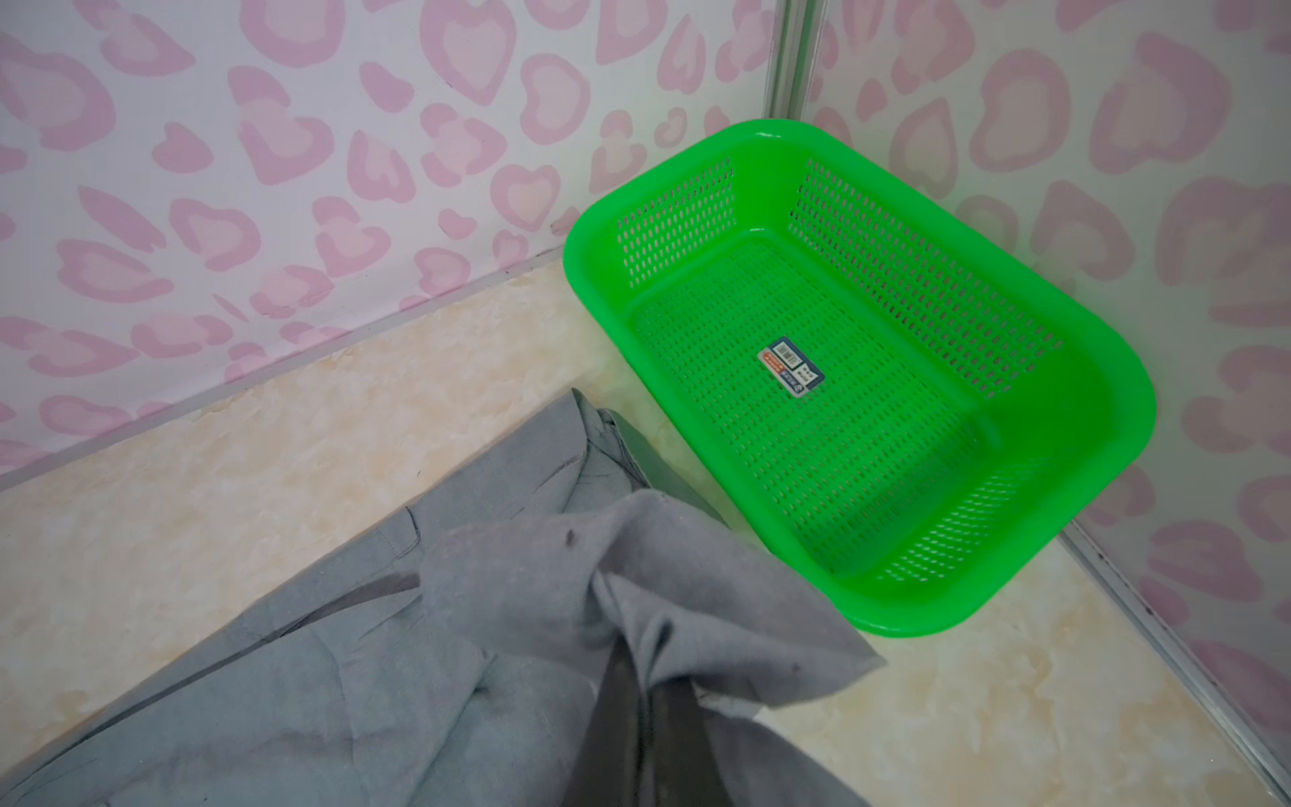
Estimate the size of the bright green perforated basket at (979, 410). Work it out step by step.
True size ~ 37.4 cm
Edges: (670, 159), (1043, 545)
Size in the image = sqrt((1043 - 670)**2 + (545 - 159)**2) = 537 px
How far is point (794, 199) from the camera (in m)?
0.44
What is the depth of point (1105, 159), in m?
0.28
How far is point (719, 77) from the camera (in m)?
0.46
